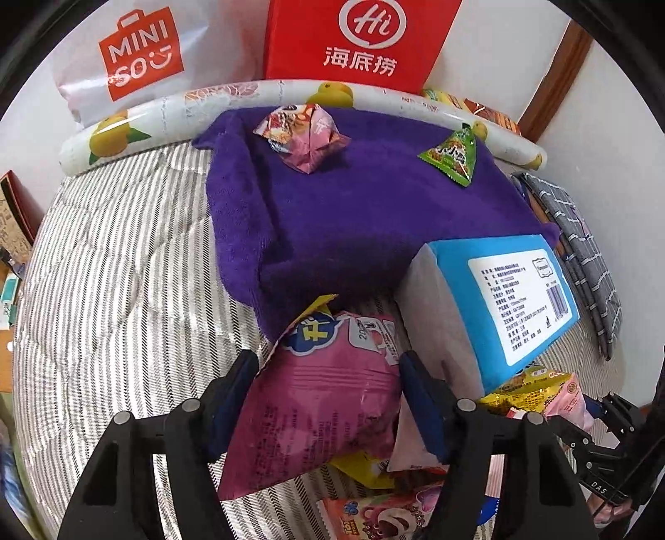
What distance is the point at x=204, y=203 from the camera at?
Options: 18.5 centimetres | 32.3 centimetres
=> 18.5 centimetres
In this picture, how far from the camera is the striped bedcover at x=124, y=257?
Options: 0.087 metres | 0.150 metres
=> 0.150 metres
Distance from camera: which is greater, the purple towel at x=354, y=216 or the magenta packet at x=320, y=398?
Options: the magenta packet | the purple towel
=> the purple towel
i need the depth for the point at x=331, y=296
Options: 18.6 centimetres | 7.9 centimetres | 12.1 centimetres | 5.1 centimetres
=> 12.1 centimetres
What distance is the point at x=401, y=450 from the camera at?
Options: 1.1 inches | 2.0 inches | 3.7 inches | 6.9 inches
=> 3.7 inches
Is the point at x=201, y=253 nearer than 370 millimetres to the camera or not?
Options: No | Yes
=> Yes
